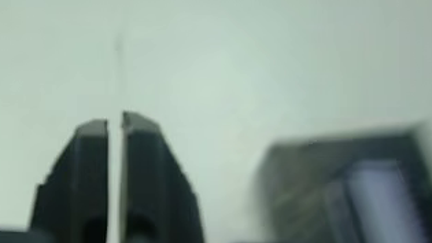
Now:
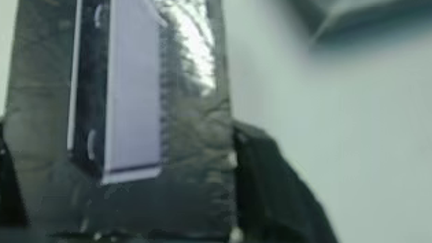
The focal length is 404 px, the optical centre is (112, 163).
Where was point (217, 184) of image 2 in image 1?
out of view
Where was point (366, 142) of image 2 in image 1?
out of view
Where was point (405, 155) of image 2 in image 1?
out of view
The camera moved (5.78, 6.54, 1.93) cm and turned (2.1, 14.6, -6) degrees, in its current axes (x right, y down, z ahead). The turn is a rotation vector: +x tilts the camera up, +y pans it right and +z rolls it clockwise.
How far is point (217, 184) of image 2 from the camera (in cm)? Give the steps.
Match in image 1: out of view, so can't triangulate
Estimated depth ≈ 8.9 cm
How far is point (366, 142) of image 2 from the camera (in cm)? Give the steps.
Match in image 1: out of view, so can't triangulate
Estimated depth ≈ 15.3 cm
